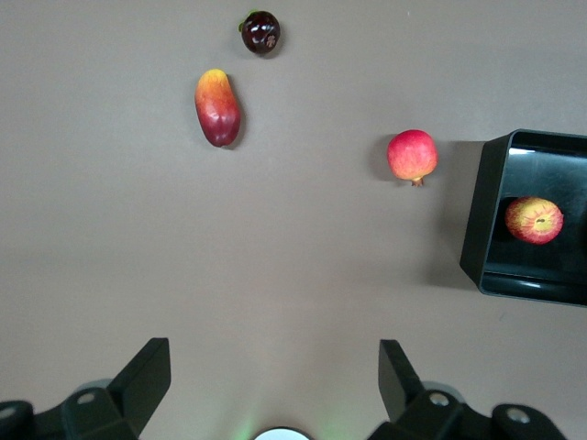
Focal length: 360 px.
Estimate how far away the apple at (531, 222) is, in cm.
55.2
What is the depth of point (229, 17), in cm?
57.9
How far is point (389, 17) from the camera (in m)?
0.562
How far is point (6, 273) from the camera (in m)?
0.682
